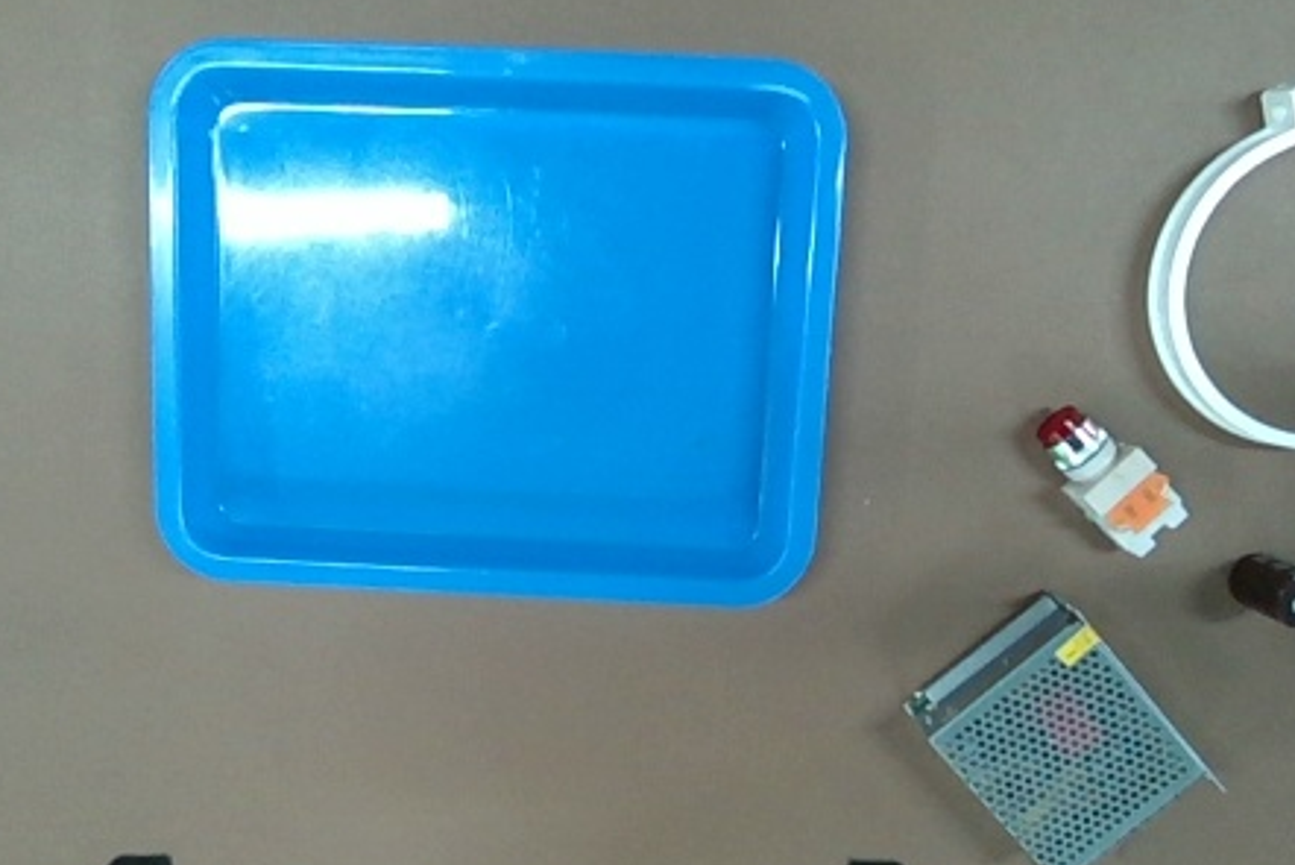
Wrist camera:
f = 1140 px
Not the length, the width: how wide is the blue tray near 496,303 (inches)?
13.0 in

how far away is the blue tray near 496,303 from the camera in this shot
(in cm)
58.1 cm

